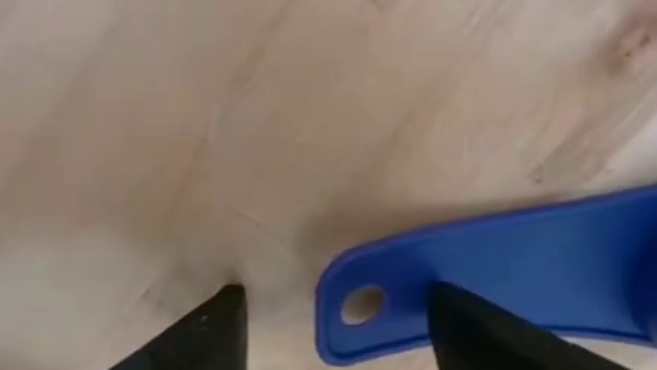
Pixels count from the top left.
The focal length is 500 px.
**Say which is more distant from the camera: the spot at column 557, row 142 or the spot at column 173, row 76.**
spot at column 557, row 142

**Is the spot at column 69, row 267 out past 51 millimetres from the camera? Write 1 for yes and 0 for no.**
1

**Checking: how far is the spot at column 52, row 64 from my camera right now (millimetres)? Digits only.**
76

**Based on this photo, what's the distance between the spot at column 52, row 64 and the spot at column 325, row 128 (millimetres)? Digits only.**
46

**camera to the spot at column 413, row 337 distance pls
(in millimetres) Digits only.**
109

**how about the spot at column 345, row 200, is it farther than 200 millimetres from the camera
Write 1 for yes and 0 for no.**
0

